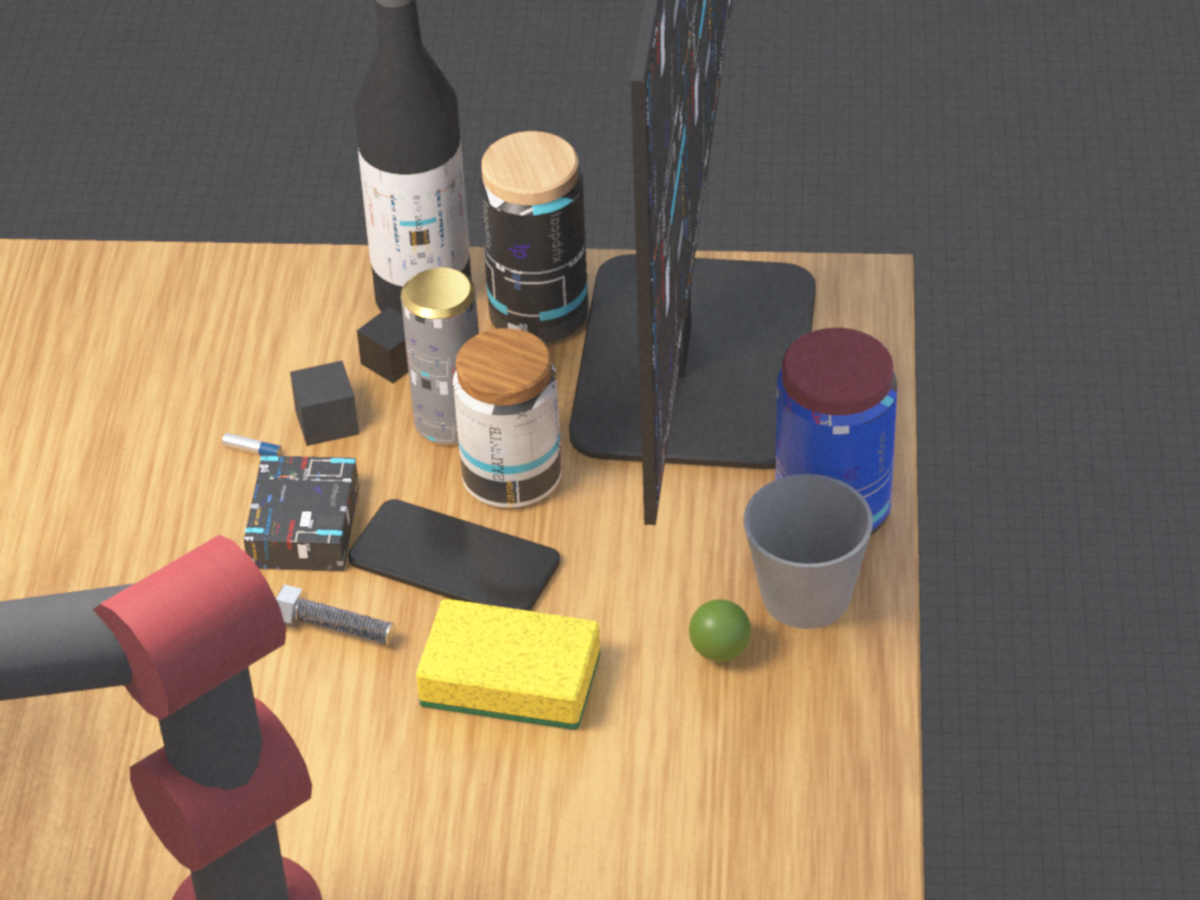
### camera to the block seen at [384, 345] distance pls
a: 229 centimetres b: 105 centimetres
a

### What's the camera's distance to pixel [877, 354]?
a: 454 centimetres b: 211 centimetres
b

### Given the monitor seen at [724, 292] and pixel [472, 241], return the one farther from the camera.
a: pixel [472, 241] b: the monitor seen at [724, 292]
a

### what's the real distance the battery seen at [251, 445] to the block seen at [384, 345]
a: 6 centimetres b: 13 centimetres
b

